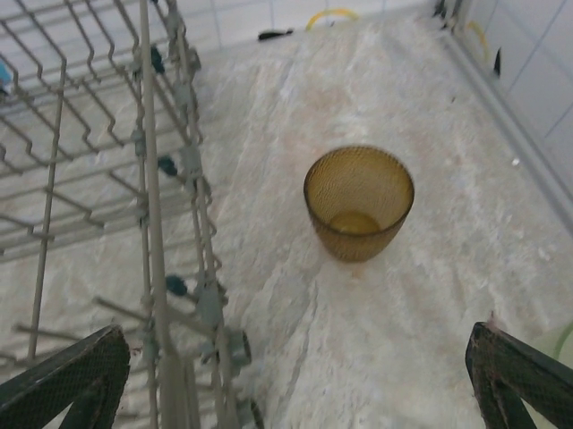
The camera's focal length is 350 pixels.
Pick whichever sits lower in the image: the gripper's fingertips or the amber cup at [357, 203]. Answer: The gripper's fingertips
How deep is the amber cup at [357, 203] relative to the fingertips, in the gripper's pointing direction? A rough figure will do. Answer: Around 21 centimetres
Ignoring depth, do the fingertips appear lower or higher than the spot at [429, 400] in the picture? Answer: Higher
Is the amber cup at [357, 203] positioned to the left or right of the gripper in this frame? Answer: Right
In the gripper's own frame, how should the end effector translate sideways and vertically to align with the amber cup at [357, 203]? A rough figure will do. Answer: Right 5 centimetres; down 5 centimetres
